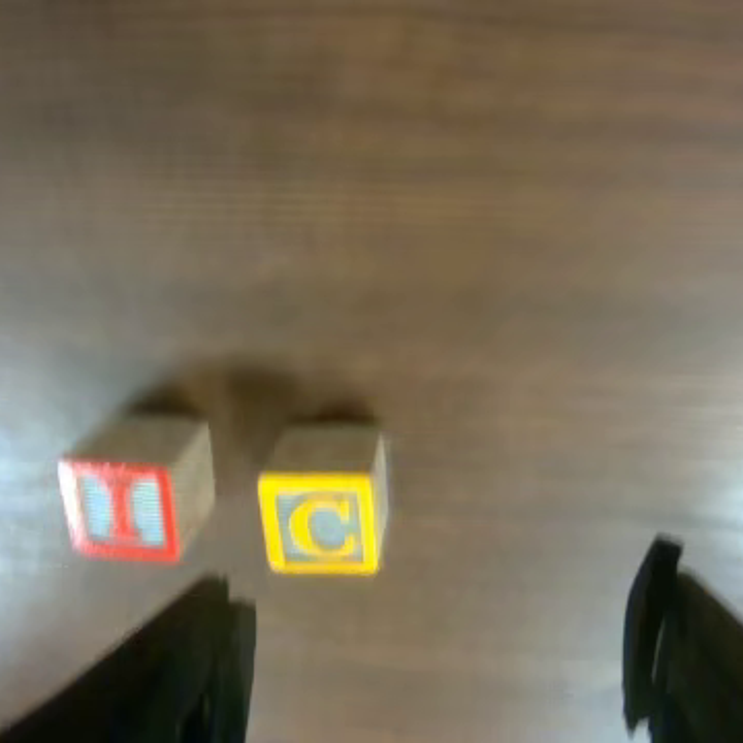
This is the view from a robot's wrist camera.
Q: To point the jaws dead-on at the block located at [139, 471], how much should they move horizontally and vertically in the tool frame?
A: 2.6 in left, 0.9 in down
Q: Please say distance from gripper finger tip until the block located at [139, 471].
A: Approx. 3.9 in
